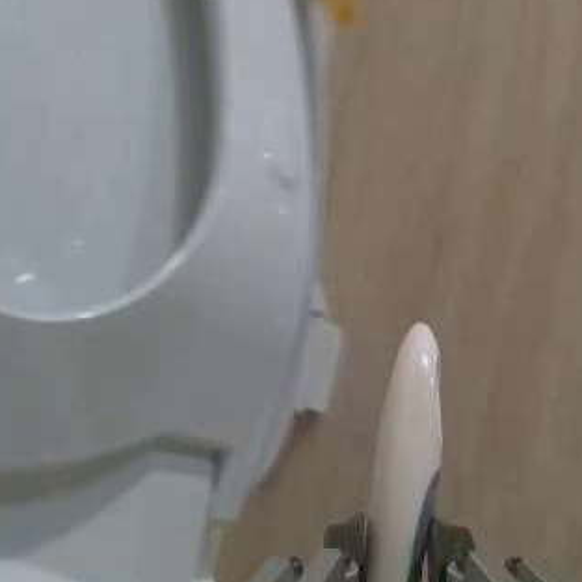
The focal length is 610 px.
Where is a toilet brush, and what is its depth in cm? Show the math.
Pixel: (400, 462)
Edge pixels: (375, 465), (439, 473)
Size in pixels = sqrt((439 - 375)**2 + (473 - 465)**2) = 64 px
Actual size ~ 2.1 cm
Distance from the camera = focal length * actual size / size in pixels = 610 * 2.1 / 64 = 20.0 cm
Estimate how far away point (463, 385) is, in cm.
69.6
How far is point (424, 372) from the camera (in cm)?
20.1
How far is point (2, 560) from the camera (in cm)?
34.7
